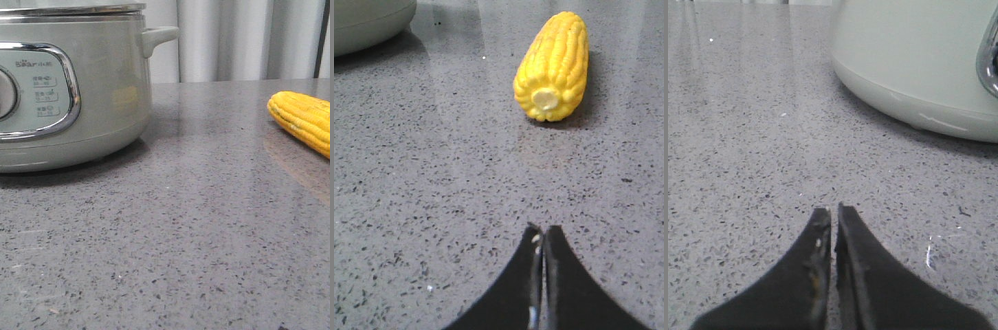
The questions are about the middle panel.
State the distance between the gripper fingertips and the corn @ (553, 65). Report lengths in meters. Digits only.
0.144
